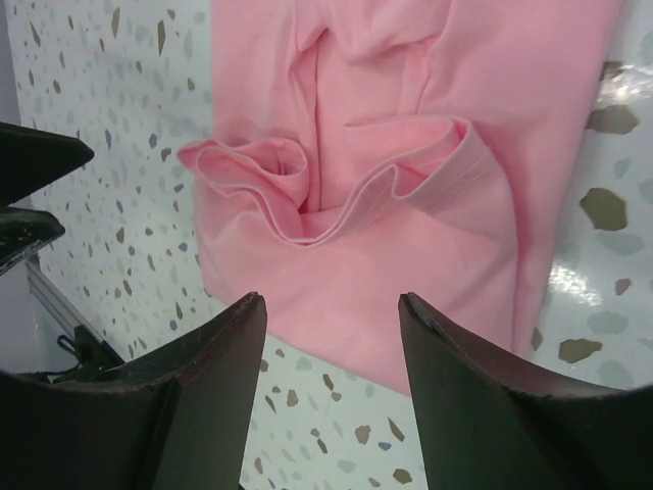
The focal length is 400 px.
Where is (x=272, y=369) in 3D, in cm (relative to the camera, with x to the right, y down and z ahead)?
(-5.4, 10.3, 35.1)

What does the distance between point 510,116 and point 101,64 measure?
40.4 centimetres

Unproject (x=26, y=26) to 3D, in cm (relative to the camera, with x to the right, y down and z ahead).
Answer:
(-37.5, -27.4, 48.3)

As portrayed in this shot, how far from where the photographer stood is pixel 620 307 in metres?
0.18

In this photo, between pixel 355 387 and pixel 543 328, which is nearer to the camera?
pixel 543 328

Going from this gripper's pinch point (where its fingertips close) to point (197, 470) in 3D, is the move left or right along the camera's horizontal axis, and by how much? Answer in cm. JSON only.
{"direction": "left", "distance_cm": 2.6}

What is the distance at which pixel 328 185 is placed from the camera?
25.9 cm

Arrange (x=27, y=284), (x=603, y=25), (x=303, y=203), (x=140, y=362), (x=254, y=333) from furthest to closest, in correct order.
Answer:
(x=27, y=284) → (x=303, y=203) → (x=603, y=25) → (x=254, y=333) → (x=140, y=362)

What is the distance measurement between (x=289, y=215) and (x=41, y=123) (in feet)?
1.59

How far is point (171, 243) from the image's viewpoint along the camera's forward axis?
0.40 meters

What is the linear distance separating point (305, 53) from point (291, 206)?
9.1 cm

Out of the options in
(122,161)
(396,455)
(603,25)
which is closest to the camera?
(603,25)

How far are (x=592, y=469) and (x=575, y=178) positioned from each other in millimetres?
167

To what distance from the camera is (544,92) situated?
0.578 feet

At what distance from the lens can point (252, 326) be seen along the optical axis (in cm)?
12.7

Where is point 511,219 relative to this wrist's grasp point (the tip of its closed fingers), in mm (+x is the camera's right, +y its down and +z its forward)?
(81, -32, 31)

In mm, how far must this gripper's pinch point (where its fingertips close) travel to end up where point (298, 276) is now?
146

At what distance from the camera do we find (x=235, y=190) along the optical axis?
26.4 cm

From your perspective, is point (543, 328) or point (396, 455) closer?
point (543, 328)

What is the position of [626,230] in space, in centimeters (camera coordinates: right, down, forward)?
(12.7, -0.9, 17.3)

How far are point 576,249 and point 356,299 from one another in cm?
13.1

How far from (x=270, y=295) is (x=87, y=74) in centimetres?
33.2

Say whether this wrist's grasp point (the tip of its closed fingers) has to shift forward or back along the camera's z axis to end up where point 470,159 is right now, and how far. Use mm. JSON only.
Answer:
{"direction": "forward", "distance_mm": 22}

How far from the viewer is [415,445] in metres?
0.28

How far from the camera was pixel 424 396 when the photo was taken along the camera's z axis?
0.11 meters

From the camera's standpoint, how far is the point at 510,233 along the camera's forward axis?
0.18 m

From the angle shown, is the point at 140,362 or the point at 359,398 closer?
the point at 140,362
